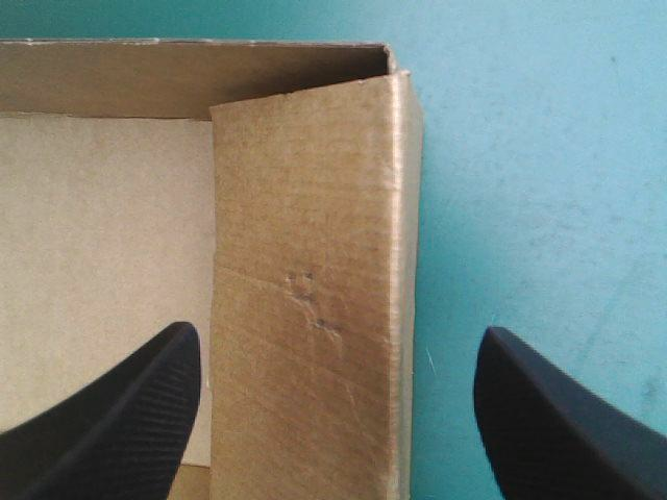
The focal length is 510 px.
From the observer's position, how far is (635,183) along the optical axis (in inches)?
8.84

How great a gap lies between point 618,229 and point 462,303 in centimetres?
7.4

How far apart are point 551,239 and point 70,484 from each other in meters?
0.21

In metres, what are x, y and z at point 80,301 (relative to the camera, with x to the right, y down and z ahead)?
(-0.133, 0.040, 0.274)

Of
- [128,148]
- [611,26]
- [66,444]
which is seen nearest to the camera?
[66,444]

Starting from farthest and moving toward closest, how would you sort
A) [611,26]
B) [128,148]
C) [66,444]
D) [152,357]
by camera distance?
[128,148]
[611,26]
[152,357]
[66,444]

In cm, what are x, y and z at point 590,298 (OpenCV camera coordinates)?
(11.4, 3.2, 22.9)

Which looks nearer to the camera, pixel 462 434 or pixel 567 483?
pixel 567 483

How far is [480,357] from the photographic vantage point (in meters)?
0.12

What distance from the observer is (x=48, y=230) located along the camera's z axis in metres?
0.28

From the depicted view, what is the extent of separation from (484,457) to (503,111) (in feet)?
0.52

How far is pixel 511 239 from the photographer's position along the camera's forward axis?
235 mm

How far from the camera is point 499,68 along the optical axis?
9.20 inches

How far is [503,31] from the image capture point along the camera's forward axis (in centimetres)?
23.3

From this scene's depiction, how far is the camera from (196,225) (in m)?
0.26

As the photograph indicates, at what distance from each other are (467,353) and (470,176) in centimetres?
8.2

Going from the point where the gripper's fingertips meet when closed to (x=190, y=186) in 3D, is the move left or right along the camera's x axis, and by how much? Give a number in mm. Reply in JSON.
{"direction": "left", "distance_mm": 73}

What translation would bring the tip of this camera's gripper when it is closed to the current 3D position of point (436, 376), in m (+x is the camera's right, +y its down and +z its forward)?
(0.047, 0.039, 0.121)

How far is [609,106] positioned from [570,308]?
0.295ft

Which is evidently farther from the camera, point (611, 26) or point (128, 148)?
point (128, 148)

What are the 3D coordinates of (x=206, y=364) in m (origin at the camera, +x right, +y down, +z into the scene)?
(-0.063, 0.070, 0.262)

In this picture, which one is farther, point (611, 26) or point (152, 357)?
point (611, 26)

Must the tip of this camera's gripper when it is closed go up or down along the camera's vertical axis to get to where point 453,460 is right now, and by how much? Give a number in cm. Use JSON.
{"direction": "down", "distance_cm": 7.8}

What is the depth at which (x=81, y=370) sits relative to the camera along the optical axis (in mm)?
275

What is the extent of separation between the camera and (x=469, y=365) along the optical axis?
24.0cm

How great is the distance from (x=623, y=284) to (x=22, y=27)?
324mm

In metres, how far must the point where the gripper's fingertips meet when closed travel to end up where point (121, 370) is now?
0.05
